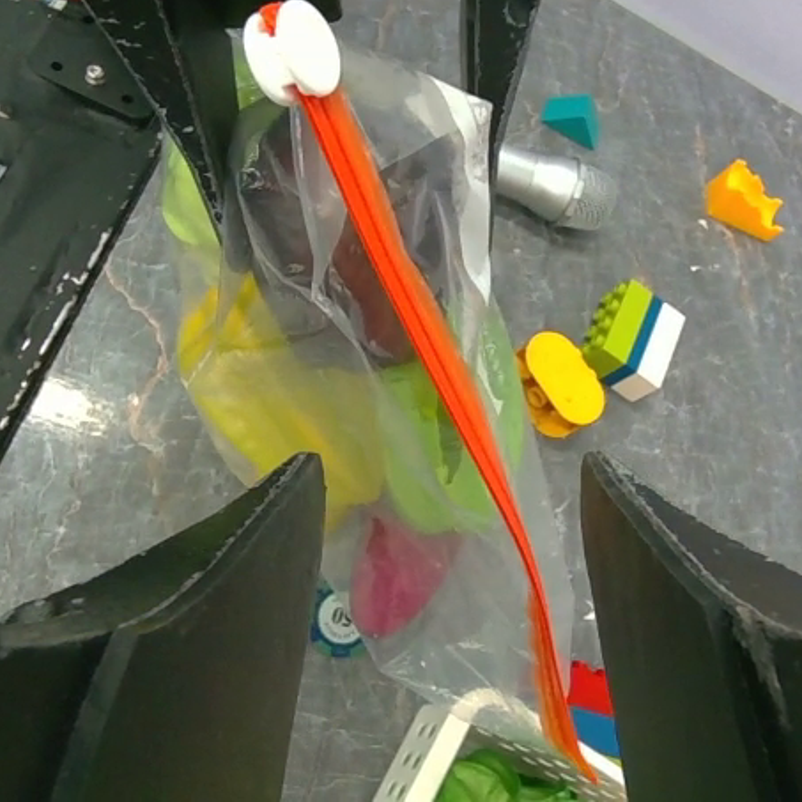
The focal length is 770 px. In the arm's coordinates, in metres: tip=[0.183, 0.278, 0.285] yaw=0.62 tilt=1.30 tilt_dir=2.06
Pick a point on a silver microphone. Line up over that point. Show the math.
Silver microphone: pixel (565, 190)
Spot straight below the gripper: (226, 600)
Gap right in the picture ≈ 0.185 m
Gap up in the picture ≈ 0.269 m
Picture right, in the arm's axes = (cos(yaw), sin(yaw)) = (cos(0.62), sin(0.62)) = (0.814, 0.581)
Picture up, in the arm's axes = (-sin(yaw), cos(yaw)) = (-0.581, 0.814)
Move = gap right * picture right + gap up * picture up = 0.185 * (0.814, 0.581) + 0.269 * (-0.581, 0.814) = (-0.006, 0.326) m
Goal = tip + move = (0.183, 0.278) + (-0.006, 0.326) = (0.177, 0.604) m
Distance to move = sqrt((-0.006)^2 + 0.326^2) = 0.326 m
Already lined up (within 0.02 m)? 0.326 >= 0.02, so no
